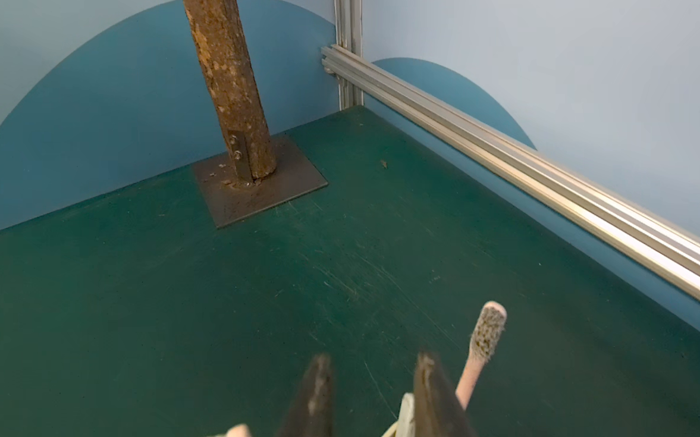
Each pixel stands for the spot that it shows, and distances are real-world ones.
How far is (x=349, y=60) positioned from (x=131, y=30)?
307mm

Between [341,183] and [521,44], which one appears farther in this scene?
[341,183]

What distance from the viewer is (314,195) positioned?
1.708ft

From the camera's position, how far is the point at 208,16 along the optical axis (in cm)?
38.9

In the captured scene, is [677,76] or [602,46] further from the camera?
[602,46]

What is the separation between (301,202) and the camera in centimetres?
51.1

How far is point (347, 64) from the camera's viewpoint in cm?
62.3

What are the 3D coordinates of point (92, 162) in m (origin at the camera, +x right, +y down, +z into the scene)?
(-0.337, -0.072, 0.534)

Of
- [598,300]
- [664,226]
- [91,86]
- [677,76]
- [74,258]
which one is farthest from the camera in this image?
[91,86]

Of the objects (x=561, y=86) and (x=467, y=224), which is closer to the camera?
(x=561, y=86)

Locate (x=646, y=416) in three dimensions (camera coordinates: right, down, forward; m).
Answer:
(0.225, 0.137, 0.319)

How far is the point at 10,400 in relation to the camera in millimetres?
347

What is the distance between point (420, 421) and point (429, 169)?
0.492 meters

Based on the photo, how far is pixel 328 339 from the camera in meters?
0.374

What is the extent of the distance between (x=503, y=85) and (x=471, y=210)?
14.7 cm

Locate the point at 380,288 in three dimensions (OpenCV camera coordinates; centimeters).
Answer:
(3.1, 6.2, 41.2)

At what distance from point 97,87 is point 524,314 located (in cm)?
54.9

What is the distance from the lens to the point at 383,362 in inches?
14.06

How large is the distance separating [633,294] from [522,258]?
0.340 feet

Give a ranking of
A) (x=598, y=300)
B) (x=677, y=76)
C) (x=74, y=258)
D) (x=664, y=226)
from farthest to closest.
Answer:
1. (x=74, y=258)
2. (x=598, y=300)
3. (x=664, y=226)
4. (x=677, y=76)

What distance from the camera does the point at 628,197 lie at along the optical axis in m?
0.384

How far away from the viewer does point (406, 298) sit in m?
0.402

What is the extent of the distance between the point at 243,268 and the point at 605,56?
1.337 feet
